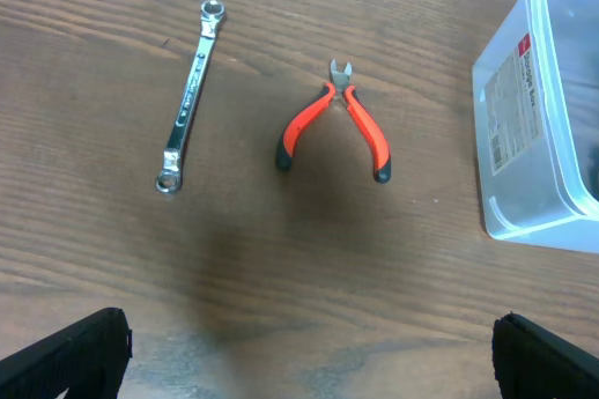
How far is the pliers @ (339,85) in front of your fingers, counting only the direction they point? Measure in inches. 9.6 inches
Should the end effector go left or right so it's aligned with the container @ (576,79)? right
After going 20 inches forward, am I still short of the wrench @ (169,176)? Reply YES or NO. NO
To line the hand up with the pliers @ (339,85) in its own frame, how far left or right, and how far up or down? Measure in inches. 0.9 inches to the right, 0.8 inches up
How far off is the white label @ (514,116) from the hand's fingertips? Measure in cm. 20.4 centimetres
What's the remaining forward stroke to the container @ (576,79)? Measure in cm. 28.9 centimetres
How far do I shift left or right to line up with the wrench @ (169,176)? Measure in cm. 9.7 centimetres to the left
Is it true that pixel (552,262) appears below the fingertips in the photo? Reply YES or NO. NO
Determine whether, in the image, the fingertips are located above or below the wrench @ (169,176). below
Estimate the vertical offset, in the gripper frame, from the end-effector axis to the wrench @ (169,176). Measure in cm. 2.6 centimetres down
